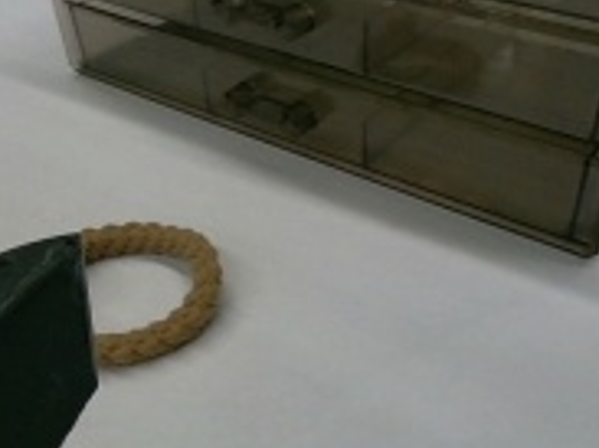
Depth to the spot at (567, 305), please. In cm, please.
Around 19.2 cm.
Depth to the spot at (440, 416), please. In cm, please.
Around 16.8 cm.
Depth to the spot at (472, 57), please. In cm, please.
Around 19.5 cm.
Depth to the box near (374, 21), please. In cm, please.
Around 20.9 cm.
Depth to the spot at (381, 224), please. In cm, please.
Around 22.5 cm.
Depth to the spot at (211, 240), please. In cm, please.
Around 22.4 cm.
